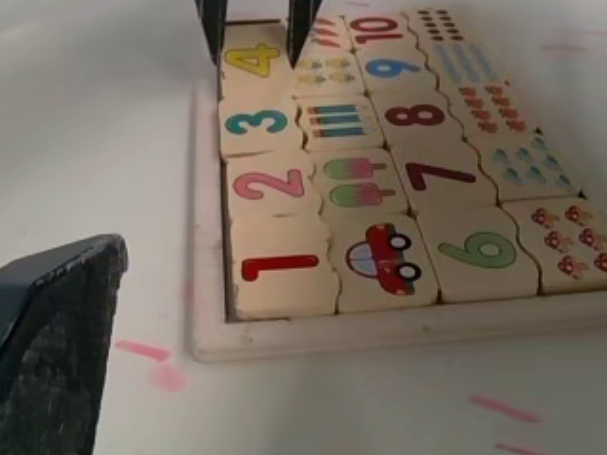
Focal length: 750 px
How much distance separates the camera from the point at 402,157?
A: 0.174 meters
B: 0.250 meters
B
How much distance separates the camera from the point at 421,303?
A: 0.109 meters
B: 0.201 meters
B
How much distance separates the camera from the point at 160,172?
A: 0.250 meters
B: 1.349 meters
C: 0.438 meters
D: 0.769 meters
A
